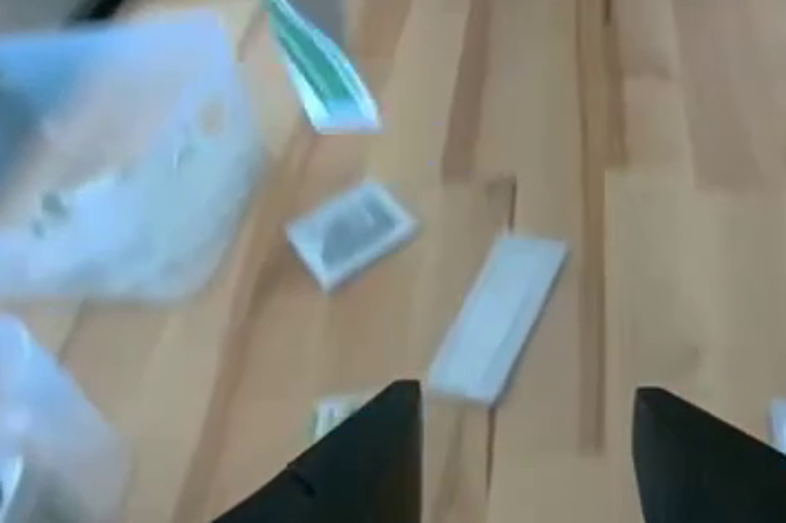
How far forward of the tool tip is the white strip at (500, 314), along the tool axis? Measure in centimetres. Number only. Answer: 19.8
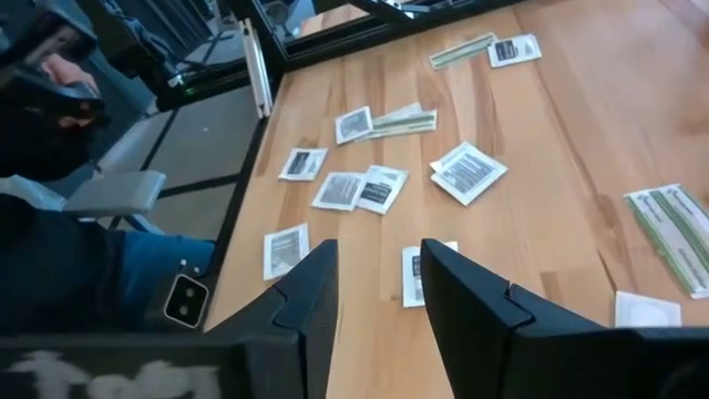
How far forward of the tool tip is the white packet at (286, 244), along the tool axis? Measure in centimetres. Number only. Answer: 24.9
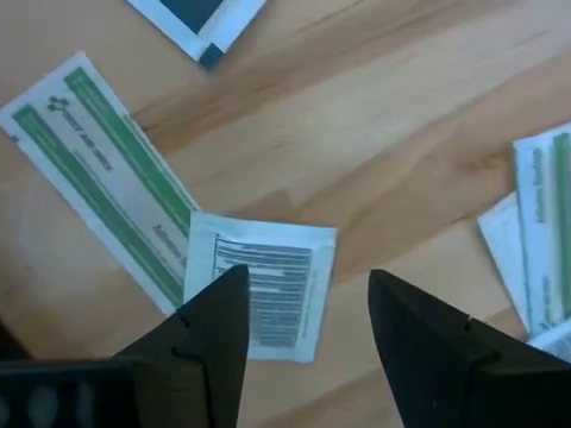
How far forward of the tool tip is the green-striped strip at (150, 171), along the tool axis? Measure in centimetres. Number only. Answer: 2.9
